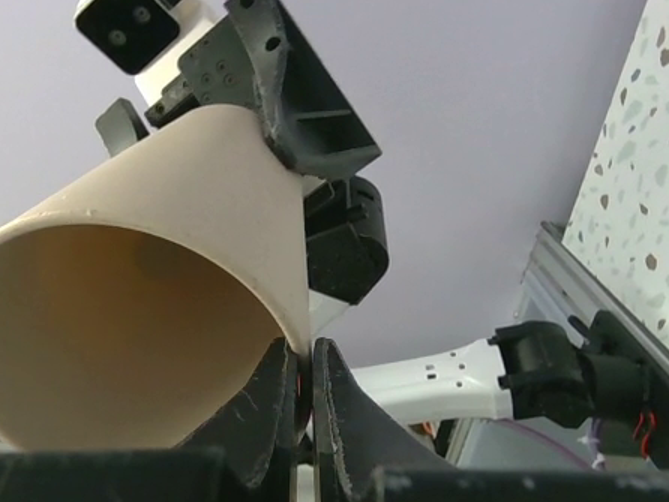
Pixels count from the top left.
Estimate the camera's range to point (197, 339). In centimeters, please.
About 19.1 centimeters.
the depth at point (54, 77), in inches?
It's roughly 27.0 inches from the lens.
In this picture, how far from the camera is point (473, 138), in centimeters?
About 75.7 centimeters.
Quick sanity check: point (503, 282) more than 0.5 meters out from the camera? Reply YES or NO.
YES
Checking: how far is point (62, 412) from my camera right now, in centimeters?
It's 15.0 centimeters away.
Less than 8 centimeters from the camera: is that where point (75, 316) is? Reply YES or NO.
NO
